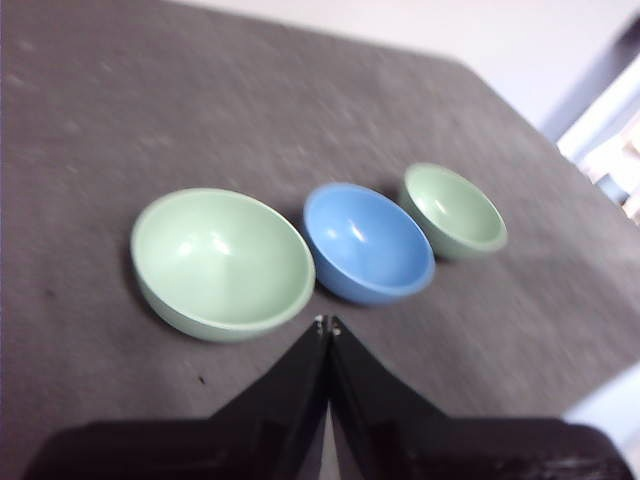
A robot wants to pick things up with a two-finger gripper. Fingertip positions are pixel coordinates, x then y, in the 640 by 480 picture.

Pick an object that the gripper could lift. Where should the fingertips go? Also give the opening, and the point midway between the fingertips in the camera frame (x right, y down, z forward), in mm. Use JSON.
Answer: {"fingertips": [[218, 275], [320, 305]], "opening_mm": 89, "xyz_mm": [-47, 42, 377]}

